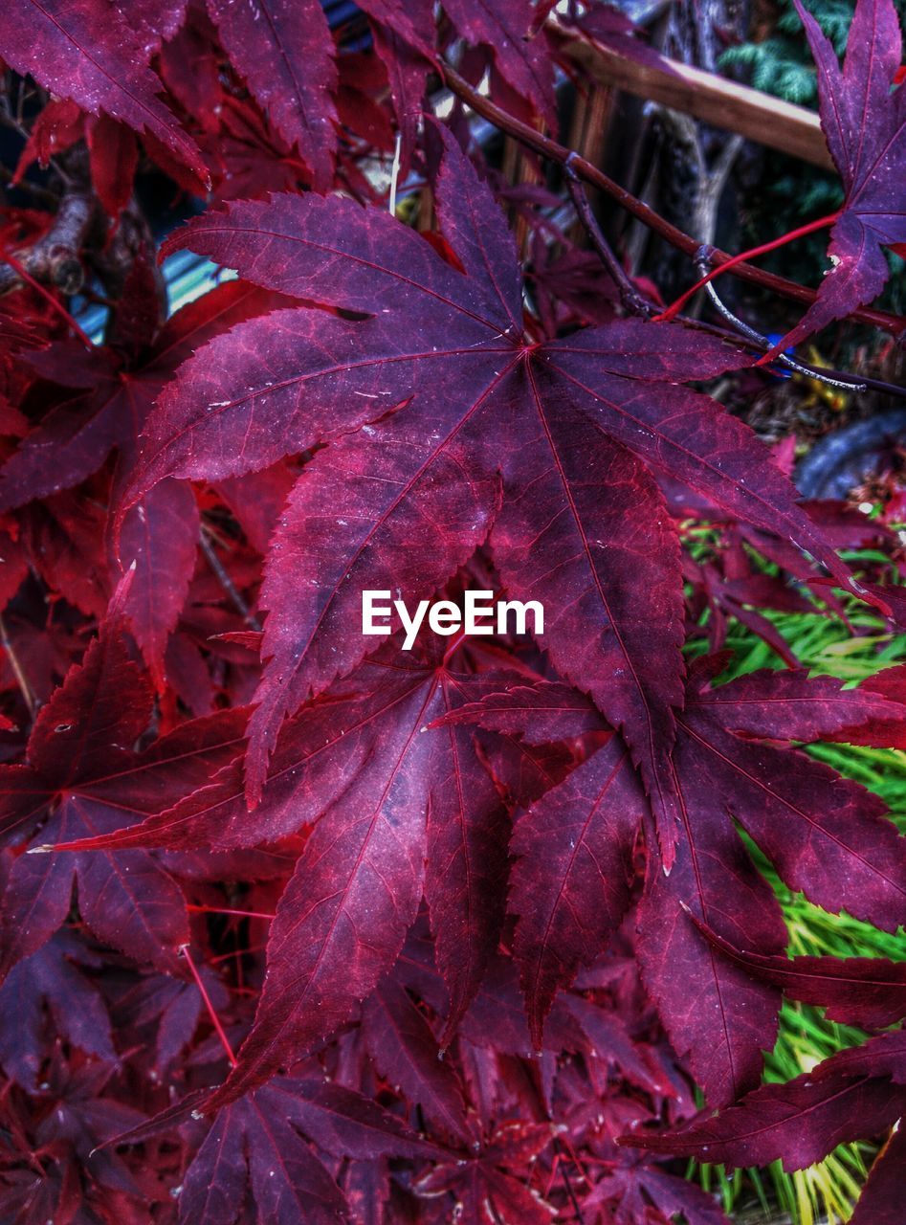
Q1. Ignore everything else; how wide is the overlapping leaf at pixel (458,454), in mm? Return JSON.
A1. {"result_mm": 93}

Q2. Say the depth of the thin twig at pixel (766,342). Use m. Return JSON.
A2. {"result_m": 0.125}

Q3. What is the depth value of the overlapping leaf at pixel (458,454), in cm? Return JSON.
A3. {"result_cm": 11.9}

